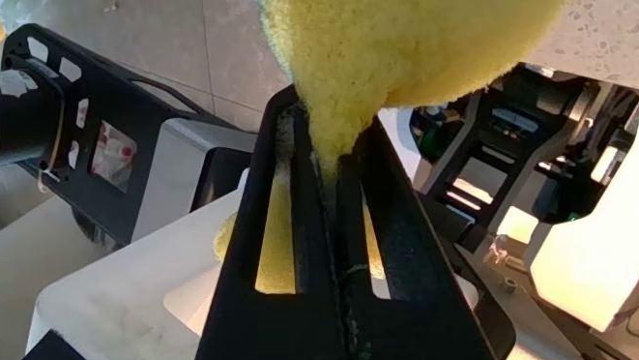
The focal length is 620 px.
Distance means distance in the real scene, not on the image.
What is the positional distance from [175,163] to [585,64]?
326 mm

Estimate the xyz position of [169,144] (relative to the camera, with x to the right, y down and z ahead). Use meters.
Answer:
(-0.128, -0.030, 0.519)

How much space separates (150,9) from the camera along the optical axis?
171.8 cm

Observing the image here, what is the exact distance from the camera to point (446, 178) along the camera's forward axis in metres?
1.008

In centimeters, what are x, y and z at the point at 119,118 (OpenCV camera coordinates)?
(-18.2, -5.5, 54.8)

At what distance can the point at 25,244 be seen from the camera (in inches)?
73.44

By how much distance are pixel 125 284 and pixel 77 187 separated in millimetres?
311

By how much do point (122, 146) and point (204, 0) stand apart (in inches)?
44.33

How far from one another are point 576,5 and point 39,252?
1.858 m

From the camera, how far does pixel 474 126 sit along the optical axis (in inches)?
40.99

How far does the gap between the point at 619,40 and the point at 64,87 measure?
0.459 metres

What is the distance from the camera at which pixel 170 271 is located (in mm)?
339

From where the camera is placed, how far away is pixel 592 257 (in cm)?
108.0

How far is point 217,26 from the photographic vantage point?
1609mm

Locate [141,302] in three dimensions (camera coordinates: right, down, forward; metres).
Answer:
(-0.090, 0.061, 0.311)

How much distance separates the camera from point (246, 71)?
162.5 cm

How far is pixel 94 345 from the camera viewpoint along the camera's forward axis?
0.910 ft
